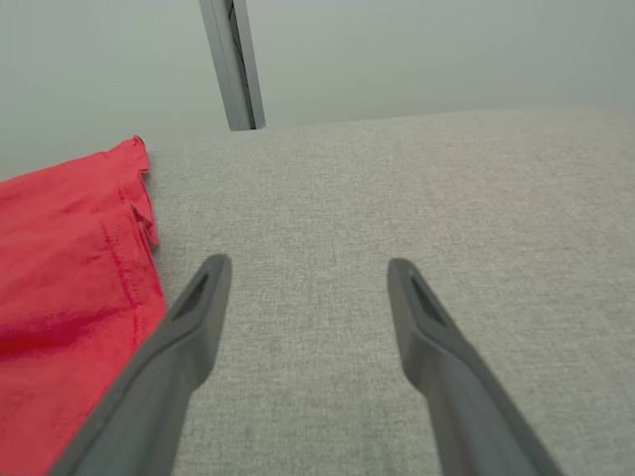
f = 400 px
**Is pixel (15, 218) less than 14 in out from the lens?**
Yes

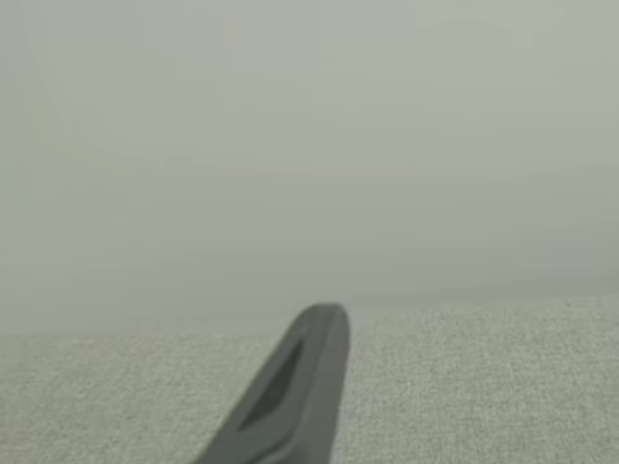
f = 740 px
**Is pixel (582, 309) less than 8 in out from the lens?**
No

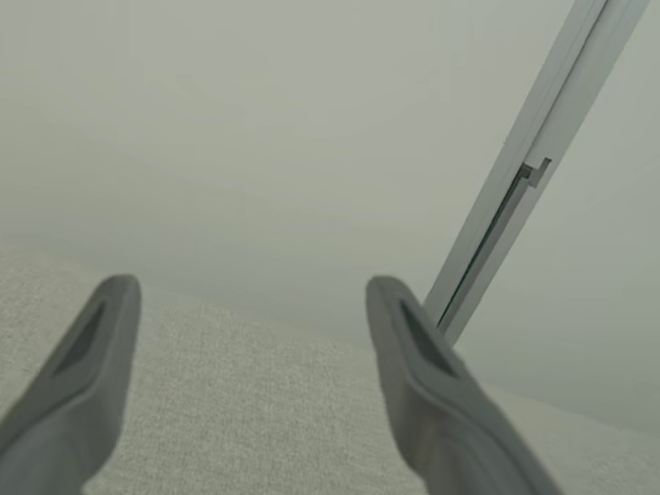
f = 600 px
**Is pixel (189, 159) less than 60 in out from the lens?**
Yes

